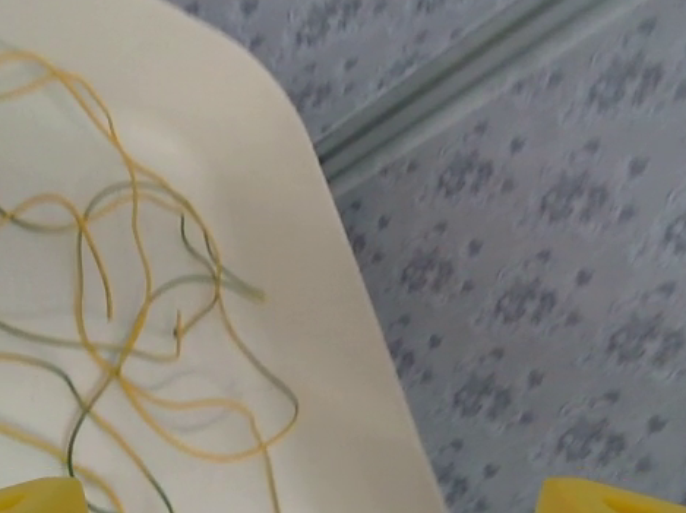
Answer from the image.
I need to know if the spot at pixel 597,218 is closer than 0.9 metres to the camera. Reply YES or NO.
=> YES.
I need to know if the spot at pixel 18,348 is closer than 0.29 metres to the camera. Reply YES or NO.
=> YES.
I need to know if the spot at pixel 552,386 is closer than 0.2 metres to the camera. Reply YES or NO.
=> NO.
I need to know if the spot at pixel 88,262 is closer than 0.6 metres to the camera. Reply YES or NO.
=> YES.
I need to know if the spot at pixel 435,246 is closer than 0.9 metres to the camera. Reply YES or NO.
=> YES.
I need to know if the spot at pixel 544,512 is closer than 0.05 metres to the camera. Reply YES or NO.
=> NO.
